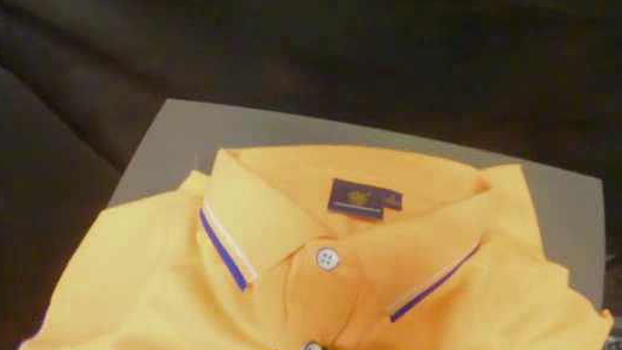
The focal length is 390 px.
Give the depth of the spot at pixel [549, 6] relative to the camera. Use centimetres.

46 centimeters

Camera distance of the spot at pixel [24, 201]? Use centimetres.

77 centimeters

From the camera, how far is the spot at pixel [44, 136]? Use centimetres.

82 centimeters

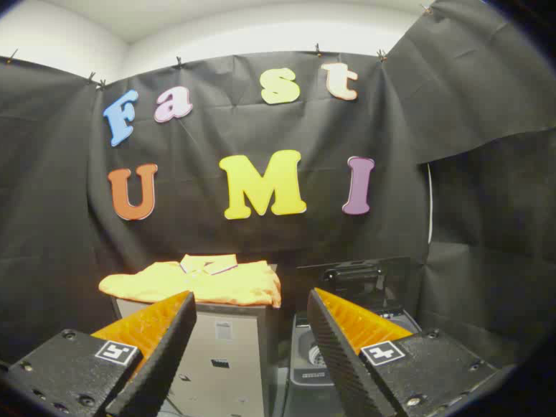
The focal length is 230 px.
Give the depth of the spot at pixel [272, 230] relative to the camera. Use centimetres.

110 centimeters

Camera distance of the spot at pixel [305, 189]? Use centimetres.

108 centimeters

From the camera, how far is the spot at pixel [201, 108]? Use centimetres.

105 centimeters

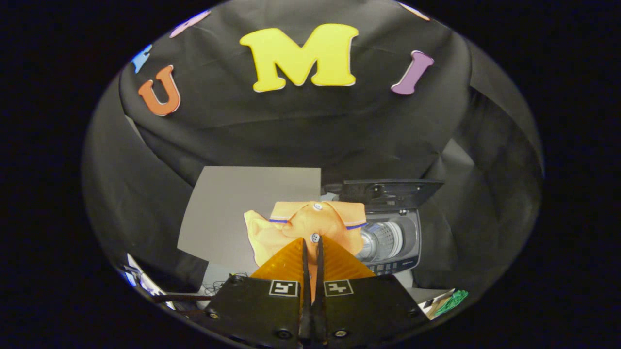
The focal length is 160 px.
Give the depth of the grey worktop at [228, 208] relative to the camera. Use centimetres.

34 centimeters

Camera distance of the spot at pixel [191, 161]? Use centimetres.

79 centimeters

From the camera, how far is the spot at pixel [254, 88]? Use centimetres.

44 centimeters

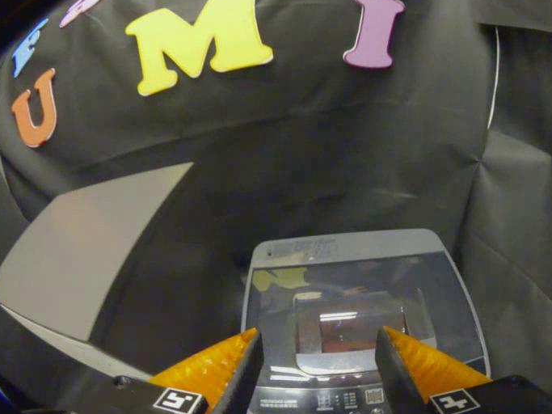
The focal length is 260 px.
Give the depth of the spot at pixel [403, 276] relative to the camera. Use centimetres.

40 centimeters

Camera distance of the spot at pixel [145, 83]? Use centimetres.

55 centimeters

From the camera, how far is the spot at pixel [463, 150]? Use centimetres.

63 centimeters

